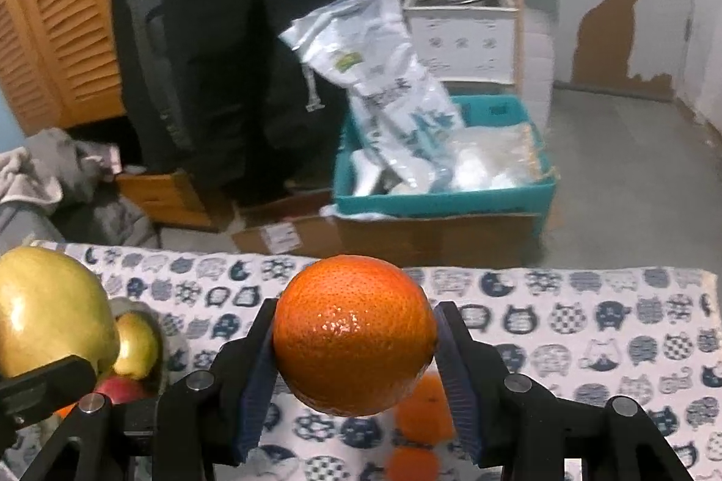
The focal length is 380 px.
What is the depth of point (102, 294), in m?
0.137
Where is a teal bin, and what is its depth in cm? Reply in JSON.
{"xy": [481, 109], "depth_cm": 70.9}
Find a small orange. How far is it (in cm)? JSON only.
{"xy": [355, 329], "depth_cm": 9.1}
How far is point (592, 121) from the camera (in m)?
1.230
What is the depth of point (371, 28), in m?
0.582
